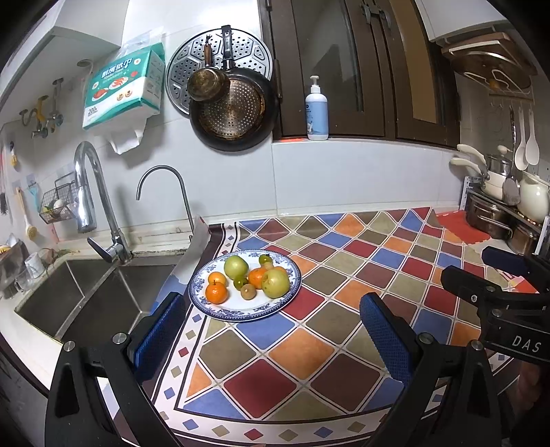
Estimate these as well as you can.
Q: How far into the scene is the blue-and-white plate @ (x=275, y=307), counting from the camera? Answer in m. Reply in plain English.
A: Close to 0.327m.
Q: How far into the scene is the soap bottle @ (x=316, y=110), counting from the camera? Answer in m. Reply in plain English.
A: Close to 0.483m.
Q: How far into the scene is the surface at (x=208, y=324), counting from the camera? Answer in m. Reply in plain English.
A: Close to 0.316m.
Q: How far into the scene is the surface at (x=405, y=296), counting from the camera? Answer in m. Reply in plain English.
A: Close to 0.321m.
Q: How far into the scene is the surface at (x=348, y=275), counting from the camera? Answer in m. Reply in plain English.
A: Close to 0.400m.
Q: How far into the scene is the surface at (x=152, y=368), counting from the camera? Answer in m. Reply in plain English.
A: Close to 0.064m.
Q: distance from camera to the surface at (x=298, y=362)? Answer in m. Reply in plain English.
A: Estimated at 0.243m.
